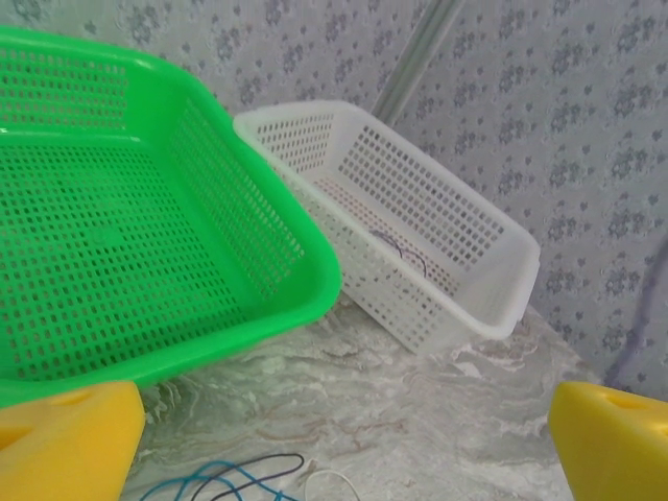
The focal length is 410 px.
**Question:** What depth does the camera see the green basket at <159, 251> at? Use a full sentence.
**Answer:** In camera coordinates, the green basket at <159, 251> has a depth of 0.38 meters.

**Question:** How should I move, left or right, to get my gripper in line with the green basket at <159, 251>? Use a full sentence.
**Answer:** From the hand's current position, the green basket at <159, 251> is to the left.

